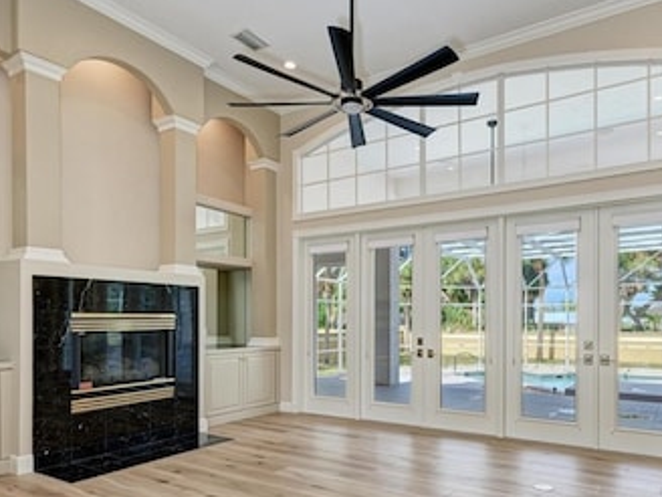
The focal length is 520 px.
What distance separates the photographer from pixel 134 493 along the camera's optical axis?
12.3 feet

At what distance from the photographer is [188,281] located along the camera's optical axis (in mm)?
5920

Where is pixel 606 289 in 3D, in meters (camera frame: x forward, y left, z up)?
(4.84, -2.66, -0.41)

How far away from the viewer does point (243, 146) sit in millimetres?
7686

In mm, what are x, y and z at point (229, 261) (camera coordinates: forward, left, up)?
(7030, 1301, -216)

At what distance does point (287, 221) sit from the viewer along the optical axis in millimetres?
7396

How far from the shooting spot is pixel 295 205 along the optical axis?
24.2ft

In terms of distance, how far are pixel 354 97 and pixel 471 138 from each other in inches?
99.3

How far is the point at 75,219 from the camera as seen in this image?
5.39m

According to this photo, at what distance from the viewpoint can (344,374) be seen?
6.72 metres

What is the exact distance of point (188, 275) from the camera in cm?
595

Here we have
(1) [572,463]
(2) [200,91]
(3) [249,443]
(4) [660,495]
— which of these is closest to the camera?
(4) [660,495]

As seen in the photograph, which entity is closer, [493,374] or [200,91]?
[493,374]

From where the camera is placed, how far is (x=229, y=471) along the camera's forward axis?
4.27 meters

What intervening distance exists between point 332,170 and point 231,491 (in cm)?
451

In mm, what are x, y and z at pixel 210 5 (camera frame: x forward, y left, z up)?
(5496, 1113, 2277)

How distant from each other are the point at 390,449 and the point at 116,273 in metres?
3.14

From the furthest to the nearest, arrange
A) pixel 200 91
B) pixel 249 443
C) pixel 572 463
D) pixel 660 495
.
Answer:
pixel 200 91, pixel 249 443, pixel 572 463, pixel 660 495

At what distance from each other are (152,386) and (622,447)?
469 centimetres

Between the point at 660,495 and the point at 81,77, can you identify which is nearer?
the point at 660,495

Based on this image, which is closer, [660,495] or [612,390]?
[660,495]

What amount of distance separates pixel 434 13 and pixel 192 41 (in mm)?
2604

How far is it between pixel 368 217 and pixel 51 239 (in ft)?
11.2
